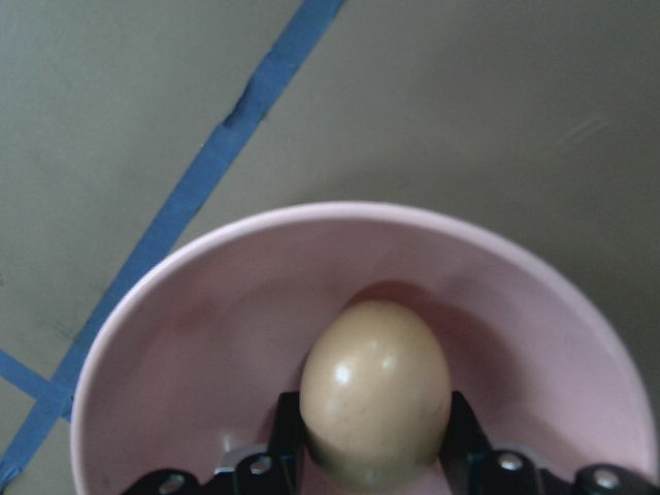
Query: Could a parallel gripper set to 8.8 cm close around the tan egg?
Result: Yes.
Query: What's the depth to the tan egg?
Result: 13 cm.
